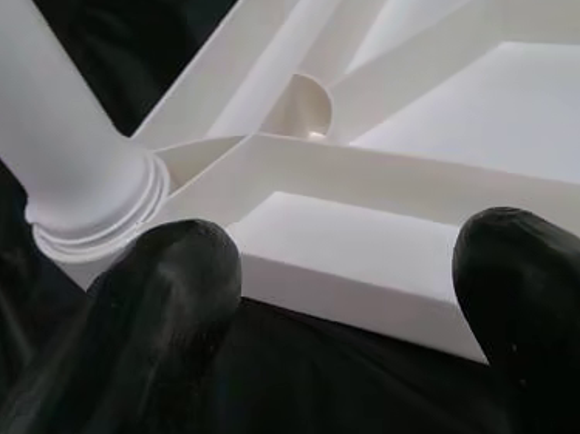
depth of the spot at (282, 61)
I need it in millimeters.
~224 millimeters
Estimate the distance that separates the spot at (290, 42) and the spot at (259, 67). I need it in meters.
~0.015 meters
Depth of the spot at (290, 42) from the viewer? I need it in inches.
~9.1 inches
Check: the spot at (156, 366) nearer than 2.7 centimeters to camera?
no
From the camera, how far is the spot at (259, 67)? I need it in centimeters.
~22.8 centimeters
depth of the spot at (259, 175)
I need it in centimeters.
~17.8 centimeters
